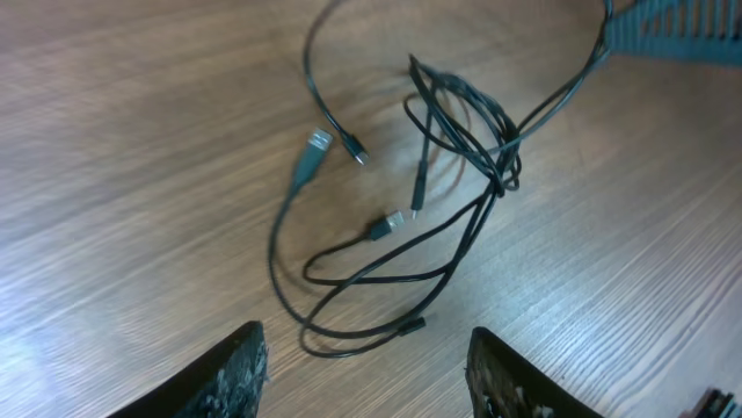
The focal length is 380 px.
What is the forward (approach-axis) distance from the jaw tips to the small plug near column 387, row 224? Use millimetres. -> 194
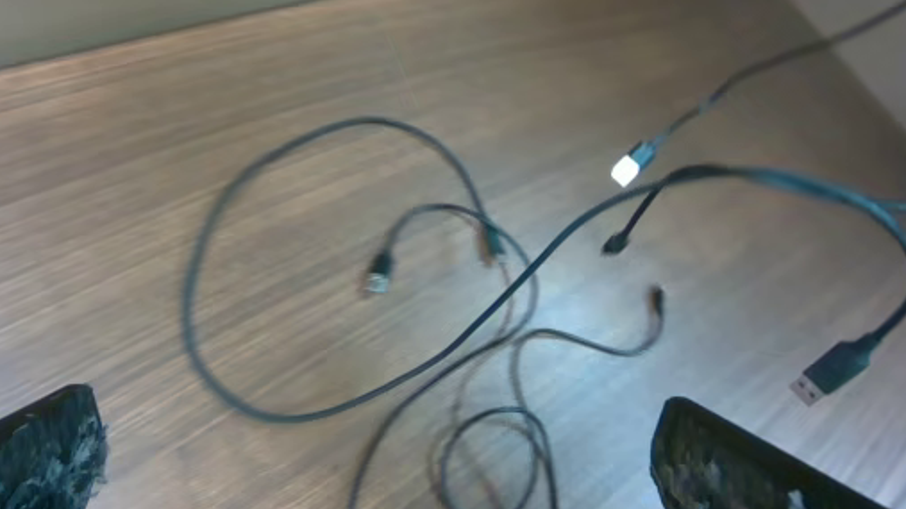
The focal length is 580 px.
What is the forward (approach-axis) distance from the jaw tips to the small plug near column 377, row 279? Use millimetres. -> 285
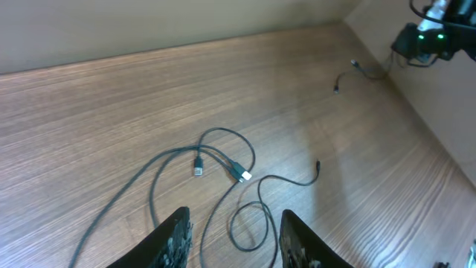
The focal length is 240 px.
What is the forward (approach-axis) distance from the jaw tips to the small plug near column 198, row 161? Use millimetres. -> 298
